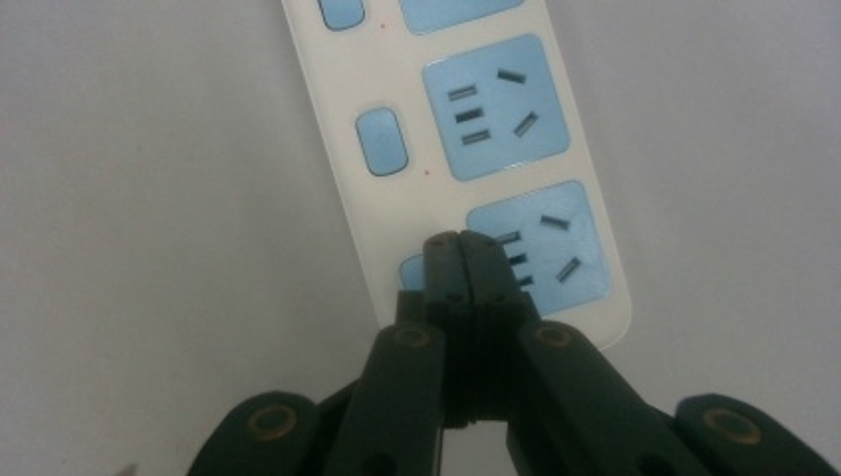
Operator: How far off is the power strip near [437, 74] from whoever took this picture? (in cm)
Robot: 11.8 centimeters
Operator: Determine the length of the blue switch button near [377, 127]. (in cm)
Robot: 1.8 centimeters
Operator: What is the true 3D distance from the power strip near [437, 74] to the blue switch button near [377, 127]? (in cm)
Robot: 2.2 centimeters
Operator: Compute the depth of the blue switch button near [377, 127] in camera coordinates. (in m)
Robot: 0.118 meters
